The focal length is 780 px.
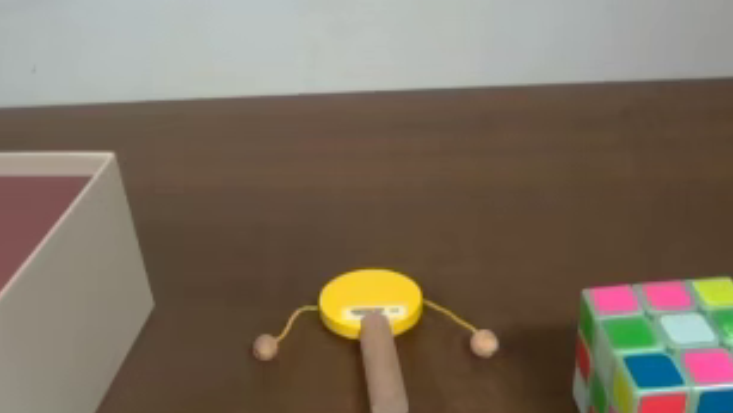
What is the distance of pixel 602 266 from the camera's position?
0.409 metres

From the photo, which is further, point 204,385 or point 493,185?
point 493,185

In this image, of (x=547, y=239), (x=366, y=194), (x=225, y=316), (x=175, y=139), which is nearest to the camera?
(x=225, y=316)

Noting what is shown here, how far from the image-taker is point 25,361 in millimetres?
274

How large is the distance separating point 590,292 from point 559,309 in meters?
0.081

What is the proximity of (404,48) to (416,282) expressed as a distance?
257 mm

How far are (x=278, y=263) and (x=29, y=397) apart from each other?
173 mm

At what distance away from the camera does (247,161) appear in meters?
0.535

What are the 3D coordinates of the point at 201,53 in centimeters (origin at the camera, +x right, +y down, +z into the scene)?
(-13.5, -12.5, 61.9)

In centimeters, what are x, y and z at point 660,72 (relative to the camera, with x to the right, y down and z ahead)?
(22.0, -10.1, 60.3)

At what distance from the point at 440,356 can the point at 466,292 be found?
49 millimetres

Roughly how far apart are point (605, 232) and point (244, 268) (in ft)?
0.649

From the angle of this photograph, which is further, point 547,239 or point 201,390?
point 547,239

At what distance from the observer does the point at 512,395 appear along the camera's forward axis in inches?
13.29

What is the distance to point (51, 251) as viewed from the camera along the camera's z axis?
0.290 m

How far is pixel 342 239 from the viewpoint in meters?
0.445

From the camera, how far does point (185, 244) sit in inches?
17.74

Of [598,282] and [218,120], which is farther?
[218,120]

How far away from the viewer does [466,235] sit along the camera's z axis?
0.442m

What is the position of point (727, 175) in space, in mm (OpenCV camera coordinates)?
(211, -19, 477)

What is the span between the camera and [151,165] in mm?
542

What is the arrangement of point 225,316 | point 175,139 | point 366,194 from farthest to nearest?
point 175,139, point 366,194, point 225,316

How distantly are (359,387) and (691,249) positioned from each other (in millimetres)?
193
